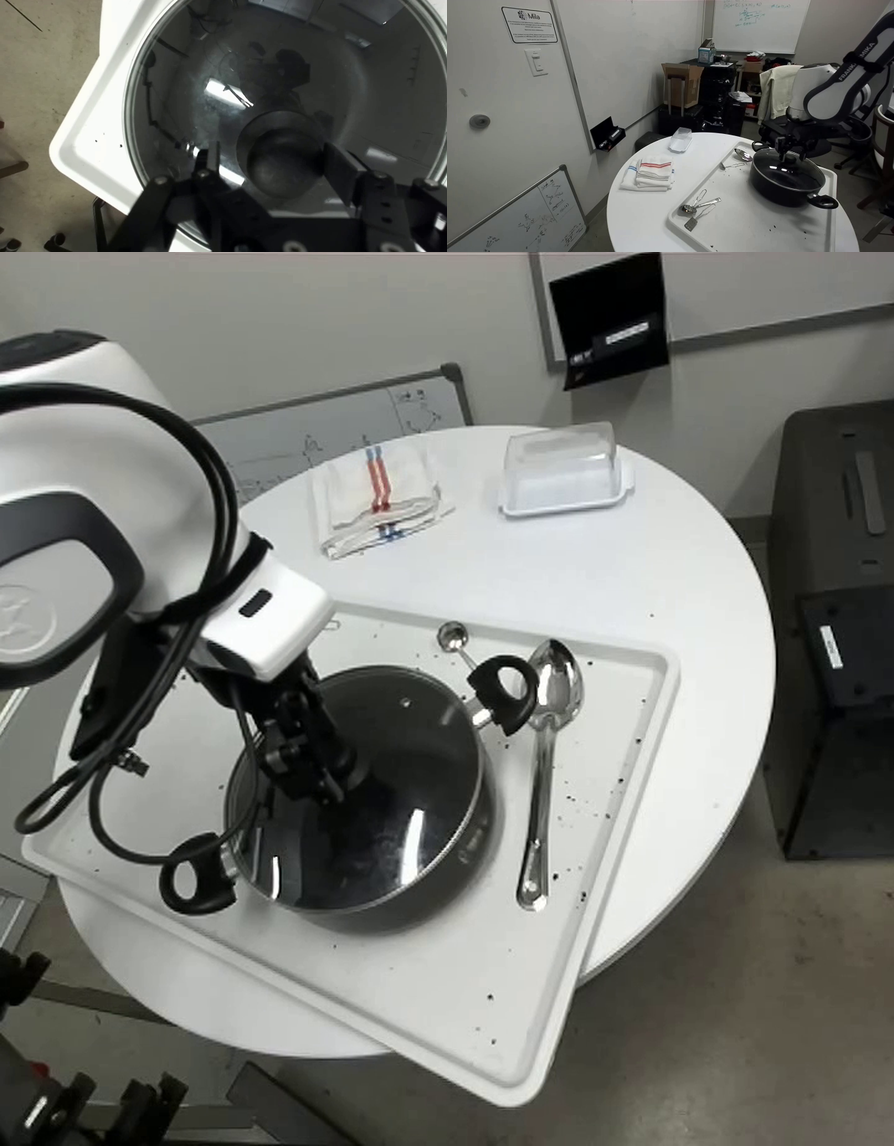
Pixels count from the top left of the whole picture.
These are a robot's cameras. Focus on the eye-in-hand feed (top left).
The dark knob at pixel column 284, row 164 lies at roughly 161 mm from the camera.
From where the picture was taken, the point at column 155, row 230 is about 86 mm away.
The camera sees the point at column 67, row 92 at a depth of 1184 mm.
From the viewpoint of this photo, the point at column 4, row 161 is 1360 mm away.
How much farther the point at column 8, row 167 is than the point at column 339, row 88 from the camera: 1035 mm.
The depth of the point at column 89, row 143 is 349 mm.
From the lens, the point at column 72, row 189 is about 1374 mm away.
